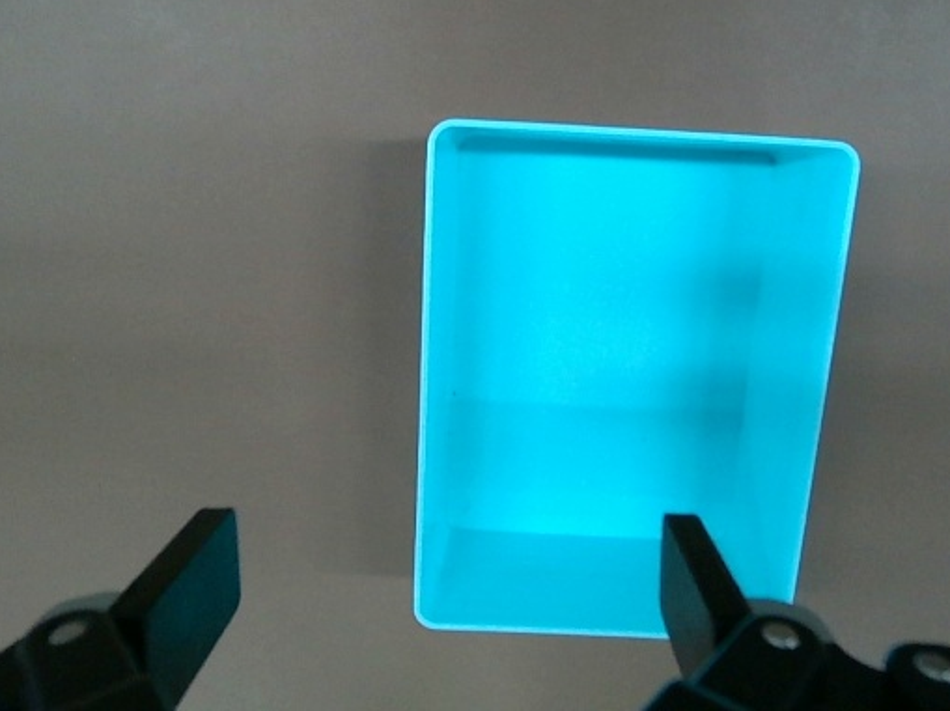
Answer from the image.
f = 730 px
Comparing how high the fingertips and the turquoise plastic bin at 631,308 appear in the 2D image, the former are lower.
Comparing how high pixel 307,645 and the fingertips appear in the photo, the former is lower.
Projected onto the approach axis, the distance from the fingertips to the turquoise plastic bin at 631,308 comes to 35.3cm.
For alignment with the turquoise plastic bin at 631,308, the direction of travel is right.
